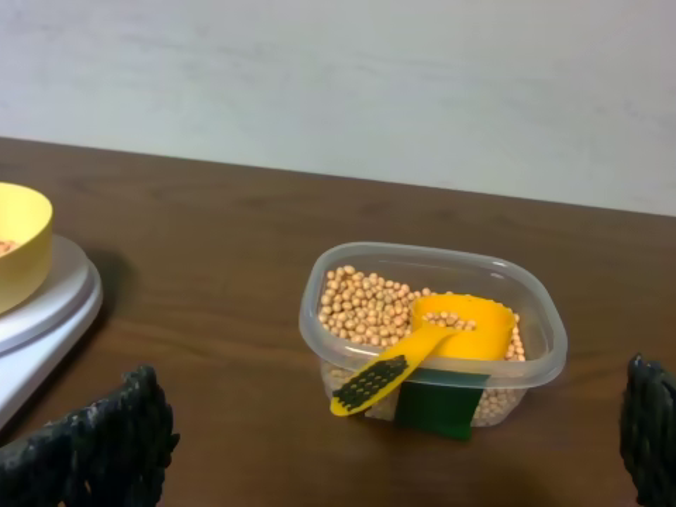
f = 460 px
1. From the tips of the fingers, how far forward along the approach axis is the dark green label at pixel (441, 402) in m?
0.132 m
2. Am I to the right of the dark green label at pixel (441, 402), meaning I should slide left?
No
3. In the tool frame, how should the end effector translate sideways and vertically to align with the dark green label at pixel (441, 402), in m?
0.031 m to the right, then 0.118 m down
